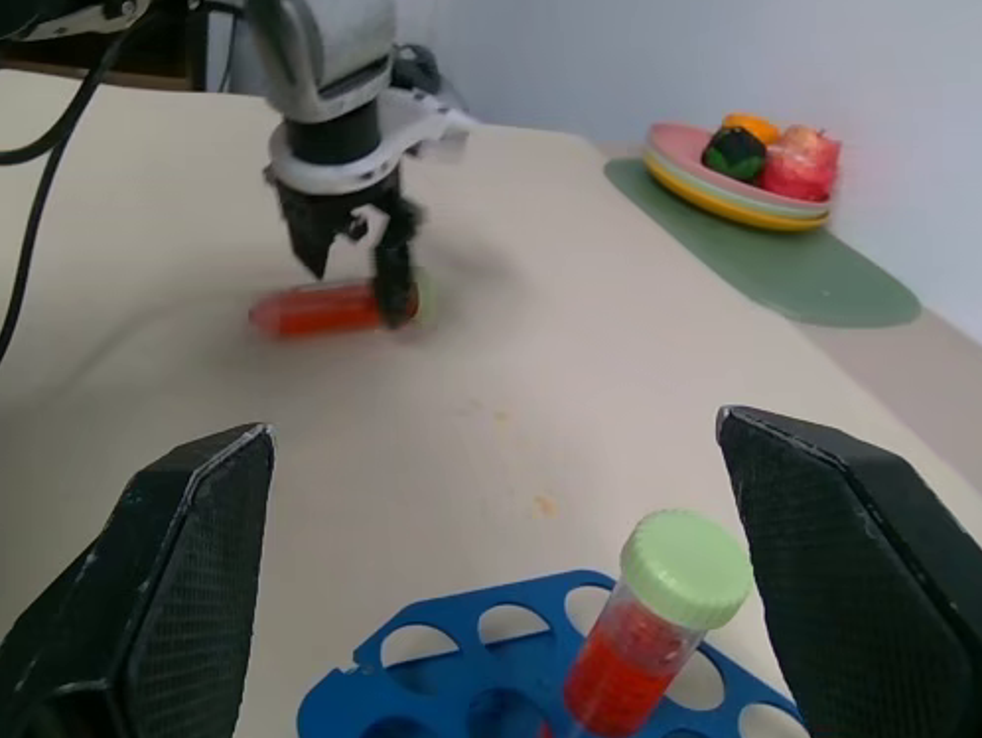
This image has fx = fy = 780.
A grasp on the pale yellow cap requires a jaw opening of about 3 centimeters.
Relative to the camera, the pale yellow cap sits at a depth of 20 centimeters.
